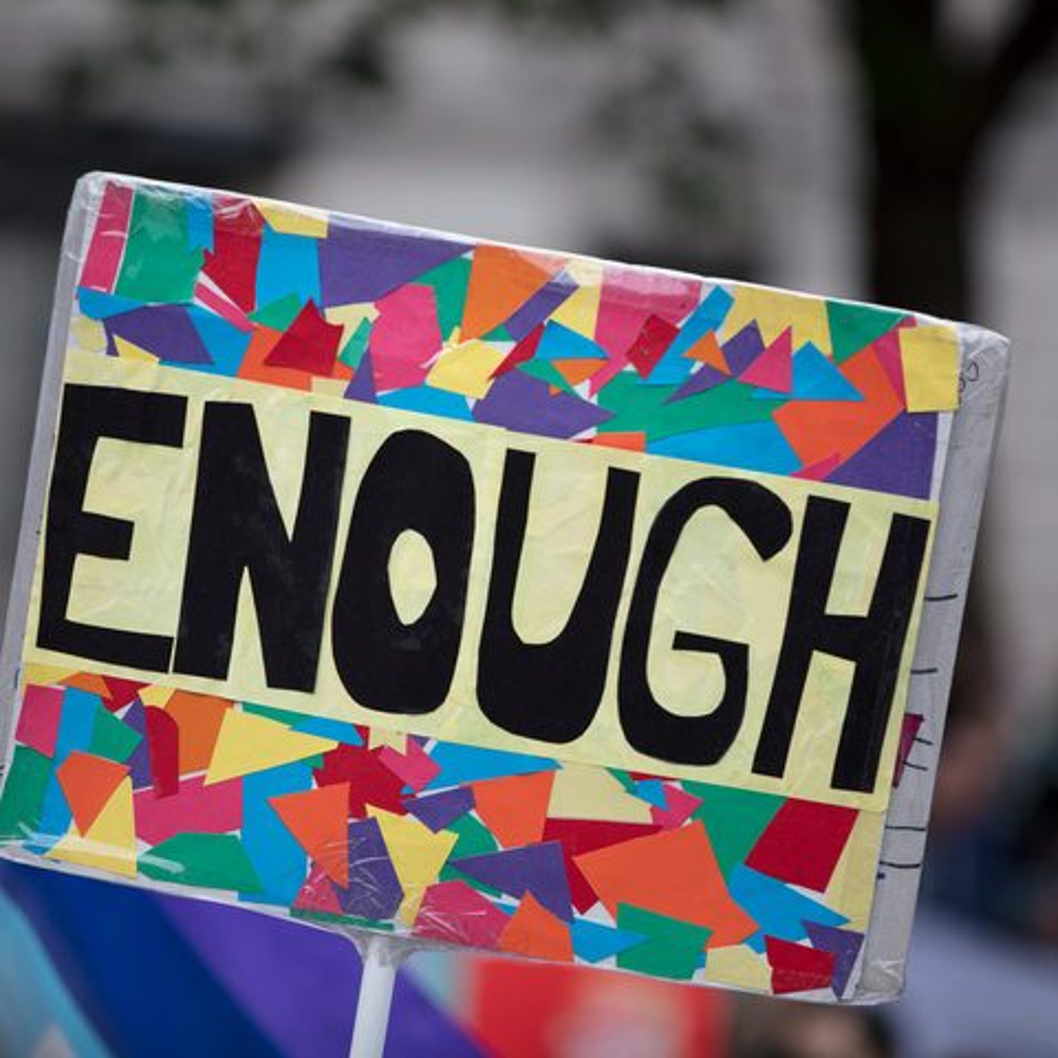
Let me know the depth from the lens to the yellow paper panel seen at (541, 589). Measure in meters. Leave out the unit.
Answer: 1.076
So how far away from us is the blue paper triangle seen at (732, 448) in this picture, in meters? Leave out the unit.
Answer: 1.077
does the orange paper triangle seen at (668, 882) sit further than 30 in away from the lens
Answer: Yes.
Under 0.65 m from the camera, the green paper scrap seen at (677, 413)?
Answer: No.
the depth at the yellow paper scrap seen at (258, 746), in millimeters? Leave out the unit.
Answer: 1074
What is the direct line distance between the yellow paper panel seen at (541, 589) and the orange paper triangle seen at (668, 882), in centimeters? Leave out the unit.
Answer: 20.3
